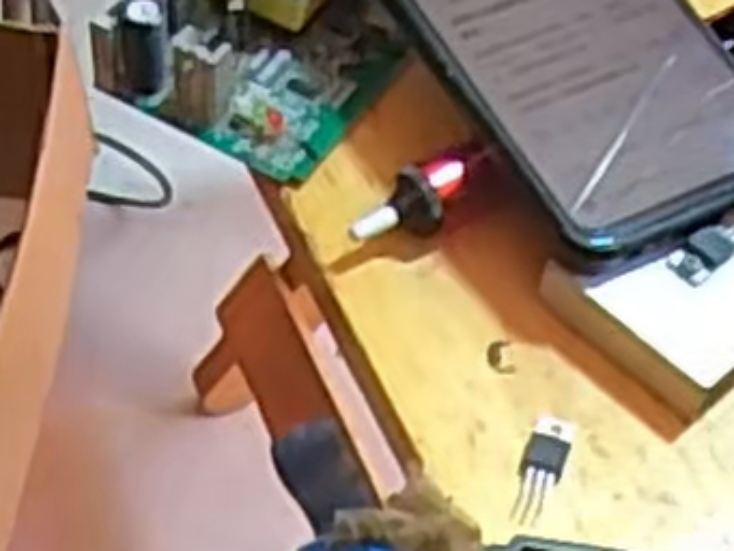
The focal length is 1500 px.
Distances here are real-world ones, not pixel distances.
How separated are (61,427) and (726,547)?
0.701 metres

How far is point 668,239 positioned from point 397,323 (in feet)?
0.240

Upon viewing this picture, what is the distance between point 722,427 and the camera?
0.384m

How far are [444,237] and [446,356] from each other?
36 mm

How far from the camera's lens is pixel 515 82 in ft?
1.342

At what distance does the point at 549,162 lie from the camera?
0.397 meters

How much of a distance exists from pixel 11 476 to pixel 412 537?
58.2 cm

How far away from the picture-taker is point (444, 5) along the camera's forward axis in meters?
0.419

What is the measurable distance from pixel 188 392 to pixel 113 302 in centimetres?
9.7

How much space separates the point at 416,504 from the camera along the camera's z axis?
318 millimetres

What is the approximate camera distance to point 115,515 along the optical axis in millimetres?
988

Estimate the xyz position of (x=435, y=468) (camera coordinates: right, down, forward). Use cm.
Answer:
(1.7, 4.8, 37.2)

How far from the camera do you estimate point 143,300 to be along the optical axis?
1.078 meters

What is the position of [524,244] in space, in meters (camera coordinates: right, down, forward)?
(0.042, -0.008, 0.407)

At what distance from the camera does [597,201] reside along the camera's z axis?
0.394 m

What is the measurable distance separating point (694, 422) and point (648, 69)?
0.098 m

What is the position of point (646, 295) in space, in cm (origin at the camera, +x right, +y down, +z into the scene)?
(7.1, 0.6, 38.8)

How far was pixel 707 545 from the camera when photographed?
362mm
